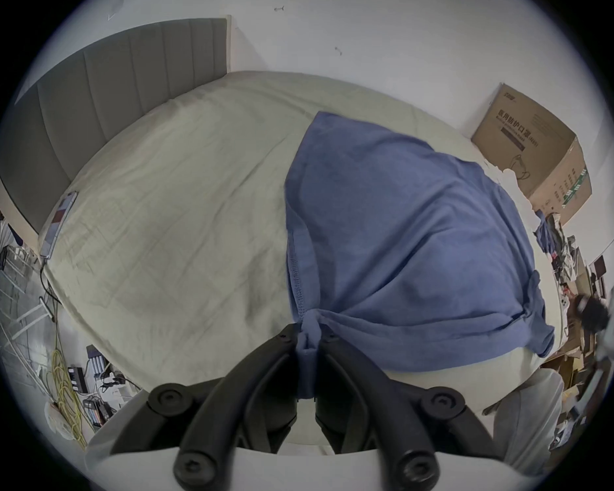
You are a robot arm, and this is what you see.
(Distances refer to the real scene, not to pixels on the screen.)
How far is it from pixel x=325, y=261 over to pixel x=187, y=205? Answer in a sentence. Pixel x=325, y=261 and pixel x=187, y=205 are 6.5 inches apart.
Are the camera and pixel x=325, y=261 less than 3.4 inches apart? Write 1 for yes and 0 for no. 0
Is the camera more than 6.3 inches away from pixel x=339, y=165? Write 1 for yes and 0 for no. 1
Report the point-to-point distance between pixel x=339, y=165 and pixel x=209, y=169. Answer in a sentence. Measured in 3D, the distance from pixel x=339, y=165 to pixel x=209, y=169 is 7.2 inches.
